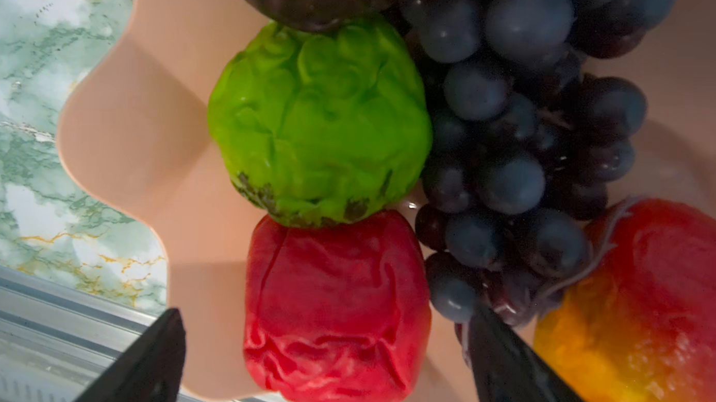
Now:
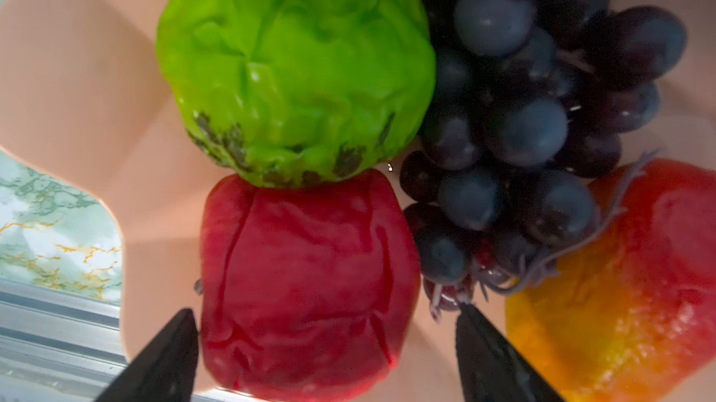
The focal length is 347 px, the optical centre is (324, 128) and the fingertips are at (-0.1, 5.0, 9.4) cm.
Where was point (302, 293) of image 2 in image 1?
[320, 316]
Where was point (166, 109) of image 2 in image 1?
[207, 152]
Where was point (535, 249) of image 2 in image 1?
[539, 282]
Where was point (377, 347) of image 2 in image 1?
[386, 369]
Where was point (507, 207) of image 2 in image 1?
[509, 244]
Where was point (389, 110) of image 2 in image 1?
[387, 169]
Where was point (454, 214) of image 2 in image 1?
[457, 251]
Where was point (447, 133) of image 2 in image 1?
[445, 181]
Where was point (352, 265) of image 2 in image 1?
[363, 296]
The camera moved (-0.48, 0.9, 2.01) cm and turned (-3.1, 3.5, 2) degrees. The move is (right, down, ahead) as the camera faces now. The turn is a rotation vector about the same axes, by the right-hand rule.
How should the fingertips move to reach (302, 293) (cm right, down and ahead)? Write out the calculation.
In image 1: (320, 316)
Lens distortion: small, but non-square pixels can throw off triangulation
Depth ≈ 8.0 cm
Right of the camera ≈ -0.5 cm
Down from the camera ≈ 3.6 cm
From the fingertips = (right, down, depth) - fingertips = (-0.5, 3.6, 8.0) - (-0.1, 5.0, 9.4) = (-0.4, -1.4, -1.4) cm
Between the fingers? no
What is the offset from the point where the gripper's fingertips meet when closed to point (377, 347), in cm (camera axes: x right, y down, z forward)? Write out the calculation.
In image 1: (386, 369)
Lens distortion: small
Without the rotation = (386, 369) rotated by (3.1, -3.5, -2) degrees = (370, 338)
Parallax in y = 338 - 347 = -9 px, too small to triangulate
Depth ≈ 8.2 cm
Right of the camera ≈ 1.2 cm
Down from the camera ≈ 4.9 cm
From the fingertips = (right, down, depth) - fingertips = (1.2, 4.9, 8.2) - (-0.1, 5.0, 9.4) = (1.3, -0.1, -1.2) cm
Between the fingers? yes
